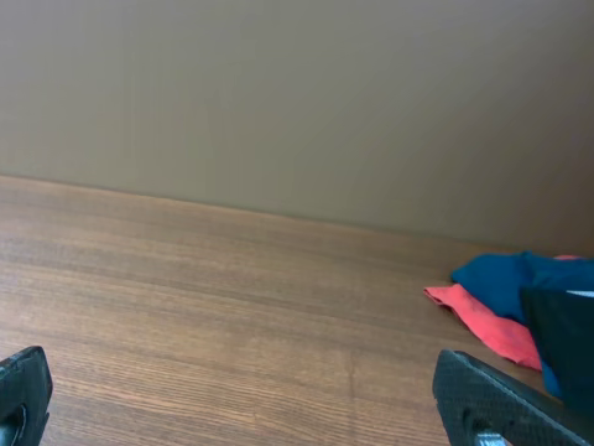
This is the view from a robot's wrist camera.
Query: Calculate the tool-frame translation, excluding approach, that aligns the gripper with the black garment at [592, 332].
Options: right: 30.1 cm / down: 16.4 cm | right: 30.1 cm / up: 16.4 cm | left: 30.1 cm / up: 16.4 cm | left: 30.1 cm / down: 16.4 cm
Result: right: 30.1 cm / down: 16.4 cm
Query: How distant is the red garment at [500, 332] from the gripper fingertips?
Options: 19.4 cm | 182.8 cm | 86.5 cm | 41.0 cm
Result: 41.0 cm
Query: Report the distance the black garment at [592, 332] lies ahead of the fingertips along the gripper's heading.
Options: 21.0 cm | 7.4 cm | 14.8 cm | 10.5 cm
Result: 21.0 cm
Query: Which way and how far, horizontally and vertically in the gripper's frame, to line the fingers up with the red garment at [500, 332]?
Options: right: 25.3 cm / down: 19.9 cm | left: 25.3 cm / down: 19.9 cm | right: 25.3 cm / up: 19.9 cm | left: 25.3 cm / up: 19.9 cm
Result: right: 25.3 cm / down: 19.9 cm
